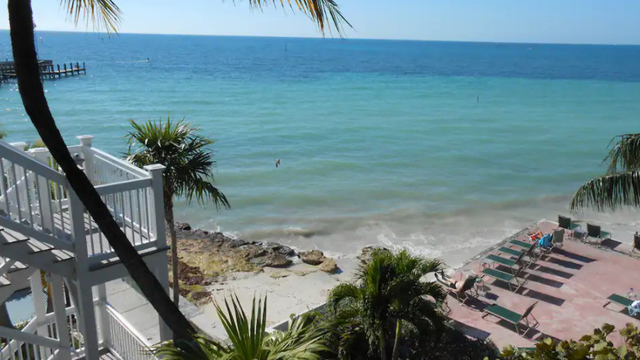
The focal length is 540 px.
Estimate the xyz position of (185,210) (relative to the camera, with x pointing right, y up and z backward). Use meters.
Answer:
(-5.65, -1.25, -22.41)

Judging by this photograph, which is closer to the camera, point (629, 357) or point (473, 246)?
point (629, 357)

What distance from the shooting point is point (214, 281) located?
14883 mm

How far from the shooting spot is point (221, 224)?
21156 millimetres

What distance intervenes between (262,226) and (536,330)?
12.4m

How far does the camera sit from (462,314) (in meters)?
11.3

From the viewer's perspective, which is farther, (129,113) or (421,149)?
(129,113)

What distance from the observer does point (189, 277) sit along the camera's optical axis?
14945 mm

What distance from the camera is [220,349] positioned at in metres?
4.32

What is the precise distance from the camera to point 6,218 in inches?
211

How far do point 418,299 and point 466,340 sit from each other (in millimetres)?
2416

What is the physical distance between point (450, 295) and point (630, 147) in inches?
197

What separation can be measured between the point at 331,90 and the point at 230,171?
4199 centimetres

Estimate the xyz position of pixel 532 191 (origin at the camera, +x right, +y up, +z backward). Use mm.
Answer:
(10389, -581, -26109)

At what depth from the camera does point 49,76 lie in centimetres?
7819

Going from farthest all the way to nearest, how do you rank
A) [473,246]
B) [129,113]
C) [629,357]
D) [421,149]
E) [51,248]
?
1. [129,113]
2. [421,149]
3. [473,246]
4. [51,248]
5. [629,357]

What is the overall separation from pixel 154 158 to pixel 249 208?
14334mm

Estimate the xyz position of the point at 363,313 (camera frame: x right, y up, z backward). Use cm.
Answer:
(51, -159, -639)

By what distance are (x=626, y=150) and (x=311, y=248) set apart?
11.4 metres

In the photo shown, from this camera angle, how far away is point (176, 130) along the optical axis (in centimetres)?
927

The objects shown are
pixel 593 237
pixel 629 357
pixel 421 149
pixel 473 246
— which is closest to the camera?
pixel 629 357

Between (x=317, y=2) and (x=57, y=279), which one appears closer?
(x=317, y=2)

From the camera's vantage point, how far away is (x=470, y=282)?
38.1 feet
